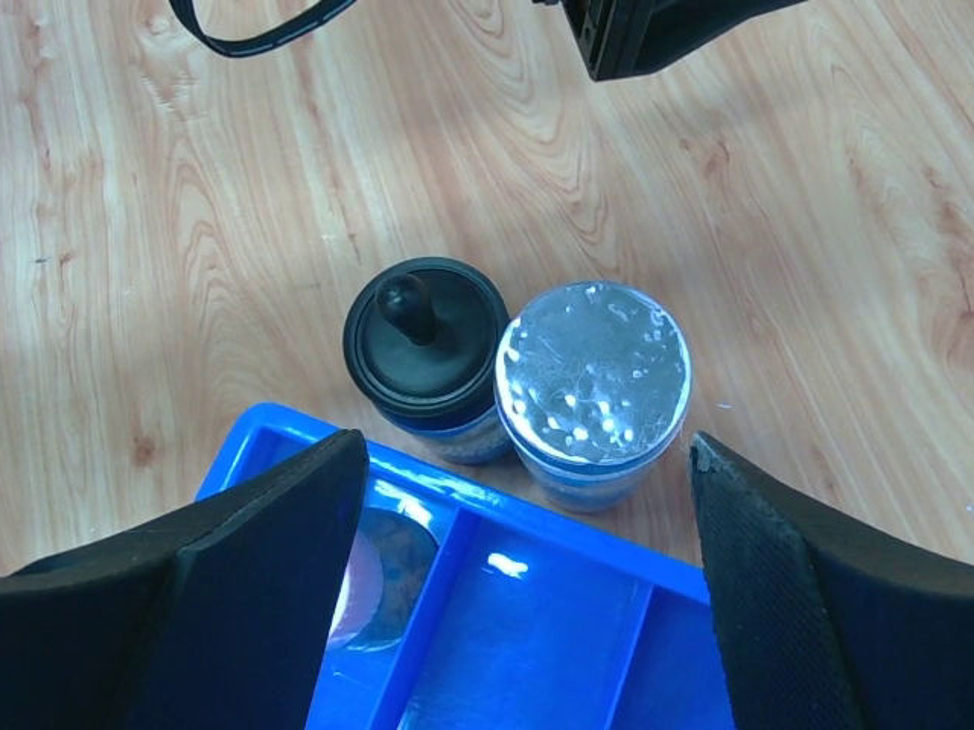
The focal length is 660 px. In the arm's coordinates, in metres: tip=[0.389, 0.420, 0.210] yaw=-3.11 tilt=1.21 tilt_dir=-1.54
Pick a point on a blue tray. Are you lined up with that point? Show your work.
Blue tray: at (559, 639)
Spot straight below the gripper: (532, 503)
Offset right in the picture ≈ 0.011 m
Offset up in the picture ≈ -0.051 m
Picture right, in the arm's axes = (cos(yaw), sin(yaw)) = (cos(-3.11), sin(-3.11)) = (-1.000, -0.032)
Picture up, in the arm's axes = (-sin(yaw), cos(yaw)) = (0.032, -1.000)
Move = offset right × picture right + offset up × picture up = 0.011 × (-1.000, -0.032) + (-0.051) × (0.032, -1.000) = (-0.013, 0.051) m
New position = tip + move = (0.389, 0.420) + (-0.013, 0.051) = (0.376, 0.471) m
Length of the move = √((-0.013)² + 0.051²) = 0.053 m
Lined up (within 0.02 m)? 0.053 ≥ 0.02, so no
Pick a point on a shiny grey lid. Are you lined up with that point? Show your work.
Shiny grey lid: at (594, 361)
Spot straight below the gripper: (532, 503)
Offset right in the picture ≈ 0.020 m
Offset up in the picture ≈ 0.031 m
Picture right, in the arm's axes = (cos(yaw), sin(yaw)) = (cos(-3.11), sin(-3.11)) = (-1.000, -0.032)
Picture up, in the arm's axes = (-sin(yaw), cos(yaw)) = (0.032, -1.000)
Move = offset right × picture right + offset up × picture up = 0.020 × (-1.000, -0.032) + 0.031 × (0.032, -1.000) = (-0.019, -0.032) m
New position = tip + move = (0.389, 0.420) + (-0.019, -0.032) = (0.370, 0.388) m
Length of the move = √((-0.019)² + (-0.032)²) = 0.037 m
Lined up (within 0.02 m)? 0.037 ≥ 0.02, so no
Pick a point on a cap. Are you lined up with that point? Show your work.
Cap: at (429, 312)
Spot straight below the gripper: (532, 503)
Offset right in the picture ≈ -0.032 m
Offset up in the picture ≈ 0.055 m
Picture right, in the arm's axes = (cos(yaw), sin(yaw)) = (cos(-3.11), sin(-3.11)) = (-1.000, -0.032)
Picture up, in the arm's axes = (-sin(yaw), cos(yaw)) = (0.032, -1.000)
Move = offset right × picture right + offset up × picture up = -0.032 × (-1.000, -0.032) + 0.055 × (0.032, -1.000) = (0.034, -0.054) m
New position = tip + move = (0.389, 0.420) + (0.034, -0.054) = (0.423, 0.366) m
Length of the move = √(0.034² + (-0.054)²) = 0.064 m
Lined up (within 0.02 m)? 0.064 ≥ 0.02, so no
